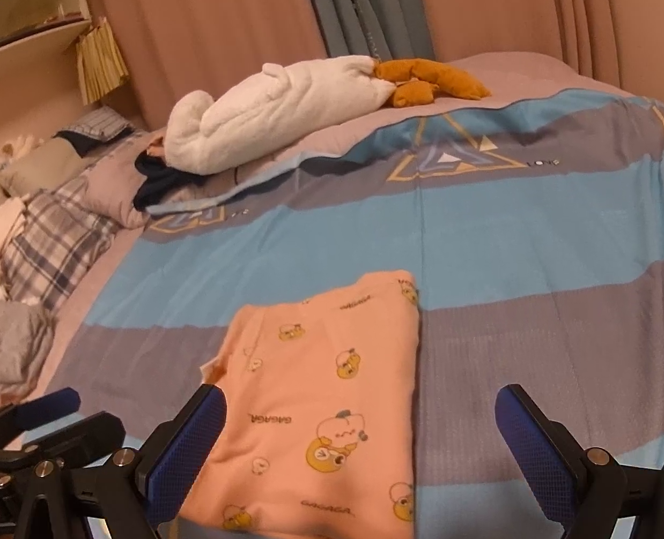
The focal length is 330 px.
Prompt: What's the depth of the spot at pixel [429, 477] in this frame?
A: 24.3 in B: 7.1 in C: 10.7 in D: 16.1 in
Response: B

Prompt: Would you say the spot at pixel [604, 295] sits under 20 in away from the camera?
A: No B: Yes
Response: B

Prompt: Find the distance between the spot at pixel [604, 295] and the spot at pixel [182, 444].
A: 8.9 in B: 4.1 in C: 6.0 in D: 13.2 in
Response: D

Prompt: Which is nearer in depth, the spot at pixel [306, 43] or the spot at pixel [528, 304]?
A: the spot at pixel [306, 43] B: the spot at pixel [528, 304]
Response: B

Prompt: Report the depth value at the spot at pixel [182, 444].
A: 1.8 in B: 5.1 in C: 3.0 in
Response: C

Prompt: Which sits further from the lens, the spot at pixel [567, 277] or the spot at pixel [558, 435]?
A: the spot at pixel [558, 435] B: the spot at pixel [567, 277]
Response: B

